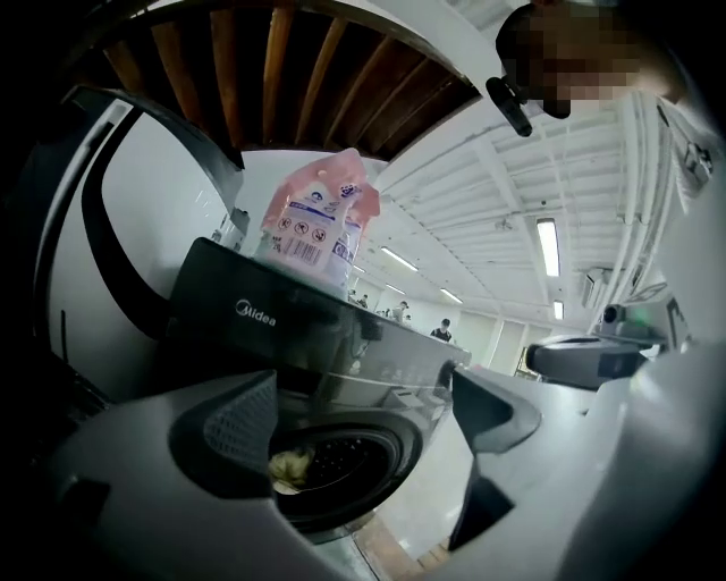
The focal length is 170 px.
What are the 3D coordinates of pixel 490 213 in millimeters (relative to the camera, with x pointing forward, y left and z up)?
(1834, -1639, 979)

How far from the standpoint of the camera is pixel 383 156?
162.4 centimetres

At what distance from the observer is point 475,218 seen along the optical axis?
2060 millimetres

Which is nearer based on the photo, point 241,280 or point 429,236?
point 241,280

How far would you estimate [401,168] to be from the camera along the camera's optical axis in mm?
1600

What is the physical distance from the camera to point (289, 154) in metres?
1.267

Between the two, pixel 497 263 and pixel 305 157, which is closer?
pixel 305 157

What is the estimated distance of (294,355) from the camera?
7.15 inches

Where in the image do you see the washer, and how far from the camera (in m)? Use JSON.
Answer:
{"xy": [262, 314], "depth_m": 0.166}

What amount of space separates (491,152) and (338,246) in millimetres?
1737

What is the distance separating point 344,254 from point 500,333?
246.79 inches

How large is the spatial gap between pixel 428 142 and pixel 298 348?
1.798 metres

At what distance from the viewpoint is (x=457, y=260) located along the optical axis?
3.342 m

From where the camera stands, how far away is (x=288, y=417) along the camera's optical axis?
0.182 m

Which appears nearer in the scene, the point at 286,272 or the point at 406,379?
the point at 286,272

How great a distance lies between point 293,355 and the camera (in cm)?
18.1

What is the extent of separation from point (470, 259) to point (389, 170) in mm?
2435

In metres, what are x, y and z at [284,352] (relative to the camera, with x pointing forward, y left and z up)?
(0.176, 0.091, -0.072)
